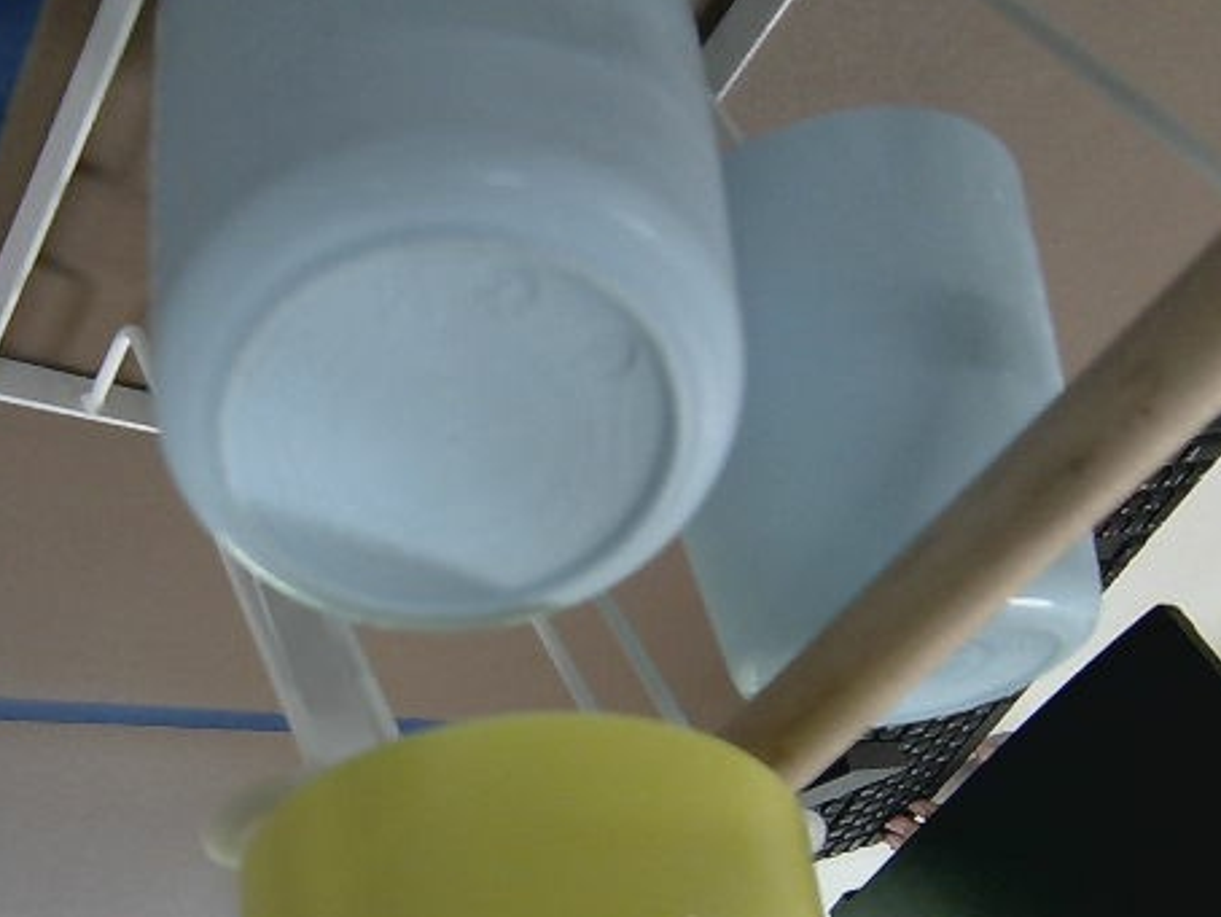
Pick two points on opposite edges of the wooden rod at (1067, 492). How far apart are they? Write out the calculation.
Real span ≈ 1.2 cm
Edge pixels: (1017, 442), (1095, 520)
Apparent span = √((1095 − 1017)² + (520 − 442)²) = 110 px
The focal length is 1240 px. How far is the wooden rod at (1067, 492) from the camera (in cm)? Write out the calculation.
Distance = focal length × real span / apparent span = 1240 × 1.2 / 110 = 13.5 cm
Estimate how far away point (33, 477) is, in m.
0.307
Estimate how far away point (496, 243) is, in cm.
10.3
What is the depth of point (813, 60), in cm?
29.6
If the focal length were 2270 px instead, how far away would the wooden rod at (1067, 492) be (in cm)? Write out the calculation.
Distance = focal length × real span / apparent span = 2270 × 1.2 / 110 = 24.8 cm
